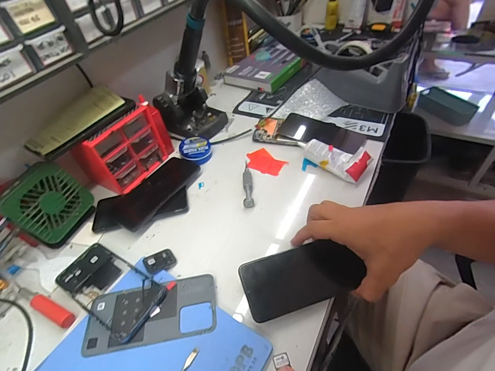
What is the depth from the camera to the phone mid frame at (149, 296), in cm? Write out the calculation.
Opposite edges: (78, 256), (148, 319)
Real size across the line of sight ≈ 12.9 cm
Size in pixels = √((148 − 78)² + (319 − 256)²) = 94 px
Focal length ≈ 280 px
Distance from the camera = focal length × real size ÷ size in pixels = 280 × 12.9 ÷ 94 = 38.4 cm
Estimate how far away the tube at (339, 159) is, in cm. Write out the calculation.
Opposite edges: (298, 142), (361, 176)
Real size across the line of sight ≈ 12.6 cm
Size in pixels = √((361 − 298)² + (176 − 142)²) = 72 px
Distance from the camera = focal length × real size ÷ size in pixels = 280 × 12.6 ÷ 72 = 49.0 cm
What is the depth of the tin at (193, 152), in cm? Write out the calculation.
Opposite edges: (178, 151), (212, 151)
Real size across the line of sight ≈ 6.6 cm
Size in pixels = 212 − 178 = 34 px
Distance from the camera = focal length × real size ÷ size in pixels = 280 × 6.6 ÷ 34 = 54.4 cm
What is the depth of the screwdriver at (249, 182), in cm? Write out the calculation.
Opposite edges: (246, 161), (248, 208)
Real size across the line of sight ≈ 8.3 cm
Size in pixels = √((248 − 246)² + (208 − 161)²) = 47 px
Distance from the camera = focal length × real size ÷ size in pixels = 280 × 8.3 ÷ 47 = 49.4 cm
